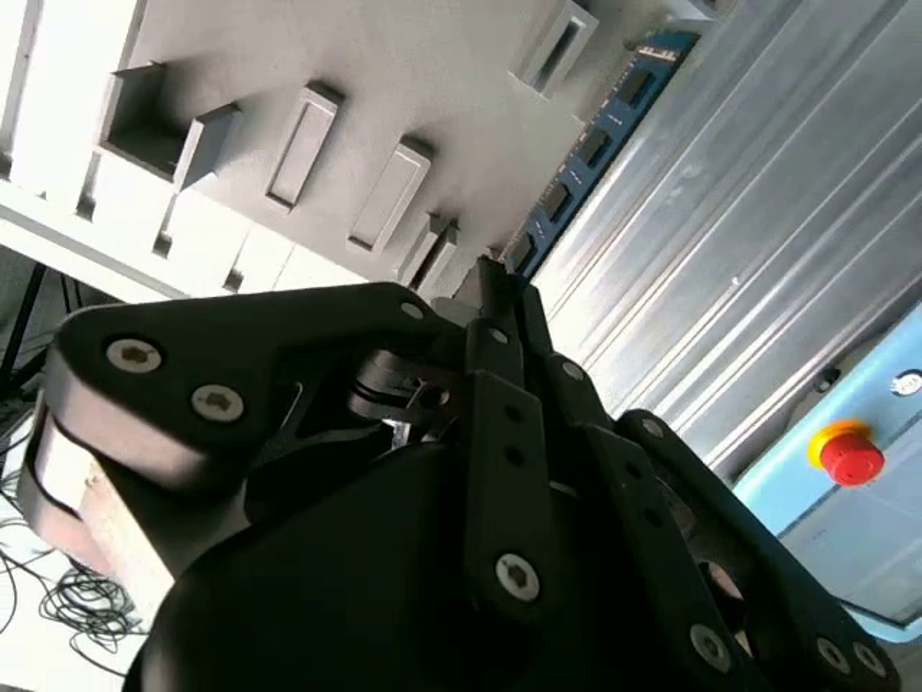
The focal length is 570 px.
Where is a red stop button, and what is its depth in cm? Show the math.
Location: (850, 454)
Opposite edges: (830, 426), (859, 485)
Span in pixels = √((859 - 830)² + (485 - 426)²) = 66 px
Actual span ≈ 3.5 cm
Distance = focal length × actual span / span in pixels = 570 × 3.5 / 66 = 30.2 cm
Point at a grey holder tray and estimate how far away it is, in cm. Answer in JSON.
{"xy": [362, 87], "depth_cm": 25.4}
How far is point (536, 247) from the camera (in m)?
0.164
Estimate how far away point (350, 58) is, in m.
0.248
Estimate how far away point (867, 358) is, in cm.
30.5
